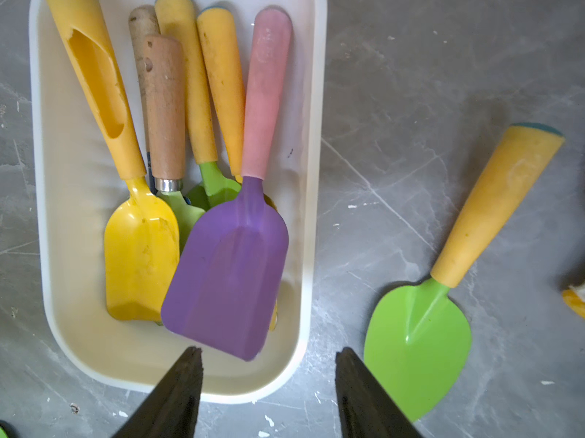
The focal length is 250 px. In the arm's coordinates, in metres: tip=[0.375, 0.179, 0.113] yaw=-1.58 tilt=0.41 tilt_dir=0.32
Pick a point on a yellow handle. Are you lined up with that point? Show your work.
Yellow handle: pixel (531, 142)
Going straight down, the gripper lands at: (277, 305)
Offset right in the picture ≈ 0.142 m
Offset up in the picture ≈ 0.089 m
Picture right, in the arm's axes = (cos(yaw), sin(yaw)) = (cos(-1.58), sin(-1.58)) = (-0.009, -1.000)
Picture up, in the arm's axes = (-sin(yaw), cos(yaw)) = (1.000, -0.009)
Move = offset right × picture right + offset up × picture up = 0.142 × (-0.009, -1.000) + 0.089 × (1.000, -0.009) = (0.088, -0.143) m
Target = tip + move = (0.375, 0.179) + (0.088, -0.143) = (0.463, 0.036) m
Length of the move = √(0.088² + (-0.143)²) = 0.168 m
Lined up (within 0.02 m)? 0.168 ≥ 0.02, so no
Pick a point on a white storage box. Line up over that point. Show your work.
White storage box: pixel (126, 354)
Going straight down, the gripper lands at: (277, 305)
Offset right in the picture ≈ -0.103 m
Offset up in the picture ≈ -0.041 m
Picture right, in the arm's axes = (cos(yaw), sin(yaw)) = (cos(-1.58), sin(-1.58)) = (-0.009, -1.000)
Picture up, in the arm's axes = (-sin(yaw), cos(yaw)) = (1.000, -0.009)
Move = offset right × picture right + offset up × picture up = -0.103 × (-0.009, -1.000) + (-0.041) × (1.000, -0.009) = (-0.040, 0.103) m
Target = tip + move = (0.375, 0.179) + (-0.040, 0.103) = (0.335, 0.282) m
Length of the move = √((-0.040)² + 0.103²) = 0.110 m
Lined up before moving (within 0.02 m)? 0.110 ≥ 0.02, so no
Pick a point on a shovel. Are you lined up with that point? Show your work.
Shovel: pixel (419, 333)
Going straight down, the gripper lands at: (277, 305)
Offset right in the picture ≈ 0.105 m
Offset up in the picture ≈ -0.038 m
Picture right, in the arm's axes = (cos(yaw), sin(yaw)) = (cos(-1.58), sin(-1.58)) = (-0.009, -1.000)
Picture up, in the arm's axes = (-sin(yaw), cos(yaw)) = (1.000, -0.009)
Move = offset right × picture right + offset up × picture up = 0.105 × (-0.009, -1.000) + (-0.038) × (1.000, -0.009) = (-0.039, -0.105) m
Target = tip + move = (0.375, 0.179) + (-0.039, -0.105) = (0.336, 0.074) m
Length of the move = √((-0.039)² + (-0.105)²) = 0.112 m
Lined up (within 0.02 m)? 0.112 ≥ 0.02, so no
